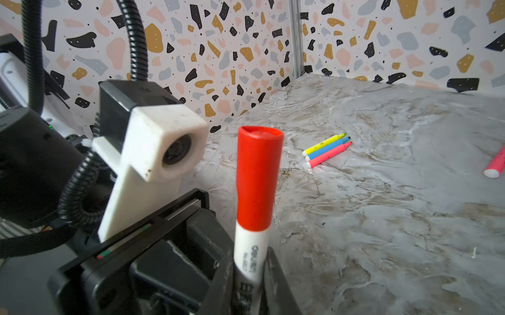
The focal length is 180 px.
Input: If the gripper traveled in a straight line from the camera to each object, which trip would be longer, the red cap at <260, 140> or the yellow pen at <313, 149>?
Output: The yellow pen
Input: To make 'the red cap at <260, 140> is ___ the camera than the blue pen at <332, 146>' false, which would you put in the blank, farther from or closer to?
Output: Farther from
